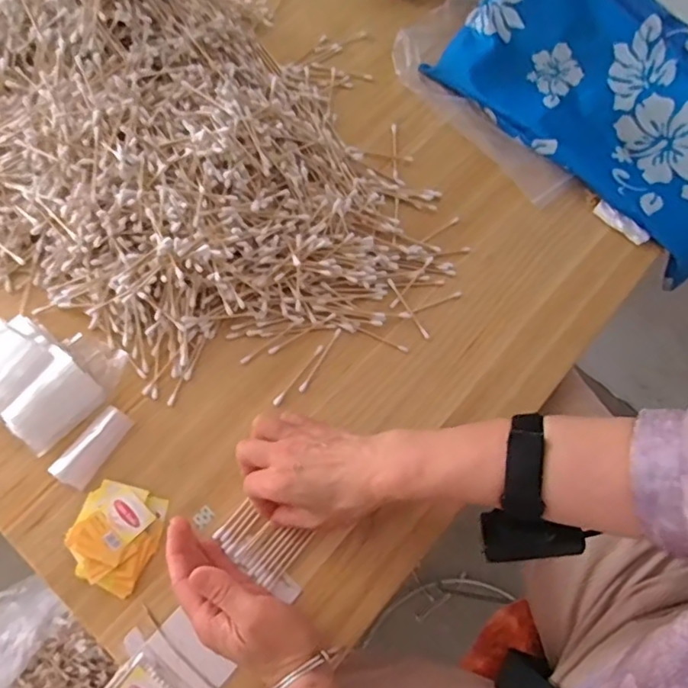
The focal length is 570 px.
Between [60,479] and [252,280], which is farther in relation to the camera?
[252,280]

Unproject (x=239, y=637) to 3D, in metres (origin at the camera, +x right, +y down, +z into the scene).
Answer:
(-0.067, 0.188, 0.366)

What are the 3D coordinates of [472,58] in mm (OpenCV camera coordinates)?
(131, -291, 583)

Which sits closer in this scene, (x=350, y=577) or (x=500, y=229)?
(x=350, y=577)

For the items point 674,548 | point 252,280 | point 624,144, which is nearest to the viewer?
point 674,548

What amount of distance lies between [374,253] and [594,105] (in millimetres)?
264

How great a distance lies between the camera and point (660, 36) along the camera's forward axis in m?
0.520

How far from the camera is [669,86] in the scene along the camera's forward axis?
530mm

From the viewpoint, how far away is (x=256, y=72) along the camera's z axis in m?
0.588

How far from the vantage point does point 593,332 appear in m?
0.532

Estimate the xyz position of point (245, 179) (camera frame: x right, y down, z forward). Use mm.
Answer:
(-86, -144, 503)

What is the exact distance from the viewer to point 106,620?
1.388 feet

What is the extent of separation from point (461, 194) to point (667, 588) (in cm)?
38.2

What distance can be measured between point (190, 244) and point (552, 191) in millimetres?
349

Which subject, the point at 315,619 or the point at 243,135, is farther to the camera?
the point at 243,135

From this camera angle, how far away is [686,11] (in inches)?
19.55

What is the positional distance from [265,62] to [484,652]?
615 mm

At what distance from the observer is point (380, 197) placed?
0.555 metres

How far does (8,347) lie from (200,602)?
25.4 centimetres

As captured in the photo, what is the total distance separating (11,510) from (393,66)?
0.549 m

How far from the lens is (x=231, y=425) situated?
478 millimetres

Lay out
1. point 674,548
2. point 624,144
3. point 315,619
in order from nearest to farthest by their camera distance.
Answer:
point 674,548, point 315,619, point 624,144

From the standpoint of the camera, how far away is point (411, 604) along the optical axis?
2.835 ft
